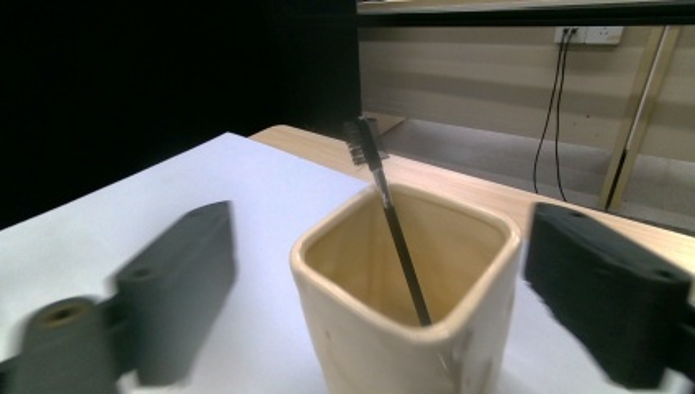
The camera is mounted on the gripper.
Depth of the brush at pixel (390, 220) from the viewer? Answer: About 18.6 cm.
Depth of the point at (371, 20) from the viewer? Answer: About 108.7 cm.
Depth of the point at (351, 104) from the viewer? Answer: About 136.5 cm.
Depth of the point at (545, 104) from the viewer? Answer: About 122.8 cm.
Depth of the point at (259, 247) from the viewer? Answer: About 33.5 cm.
